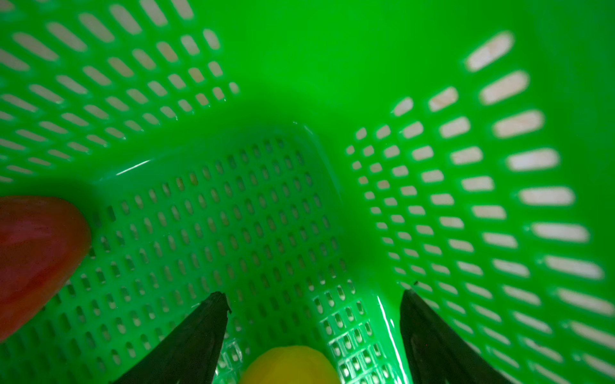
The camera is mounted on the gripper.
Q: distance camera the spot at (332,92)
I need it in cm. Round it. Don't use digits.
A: Eight centimetres
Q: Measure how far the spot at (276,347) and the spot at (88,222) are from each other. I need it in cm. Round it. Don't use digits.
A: Eleven centimetres
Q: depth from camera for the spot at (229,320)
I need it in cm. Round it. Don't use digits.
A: Eleven centimetres
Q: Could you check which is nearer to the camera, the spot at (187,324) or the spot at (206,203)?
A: The spot at (187,324)
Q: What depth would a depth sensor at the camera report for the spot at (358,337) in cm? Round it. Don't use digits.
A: Twelve centimetres
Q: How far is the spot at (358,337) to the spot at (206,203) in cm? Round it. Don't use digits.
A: Ten centimetres
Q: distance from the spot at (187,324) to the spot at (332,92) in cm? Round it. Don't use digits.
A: Nine centimetres
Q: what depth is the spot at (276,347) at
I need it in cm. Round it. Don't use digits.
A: Eleven centimetres
